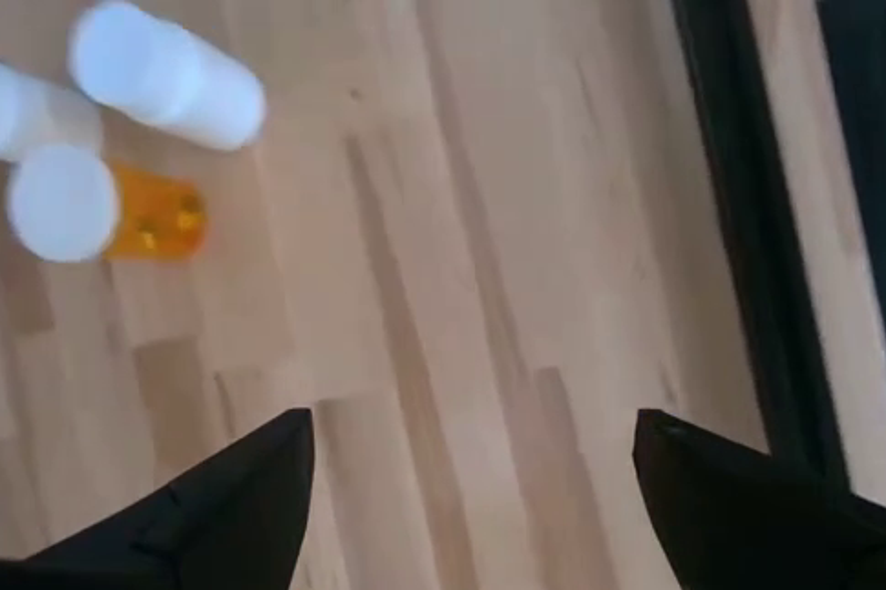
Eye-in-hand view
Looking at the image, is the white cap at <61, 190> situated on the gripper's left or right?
Left.

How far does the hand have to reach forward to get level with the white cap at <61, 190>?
About 13.0 cm.

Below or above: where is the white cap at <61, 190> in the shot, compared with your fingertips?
Above.

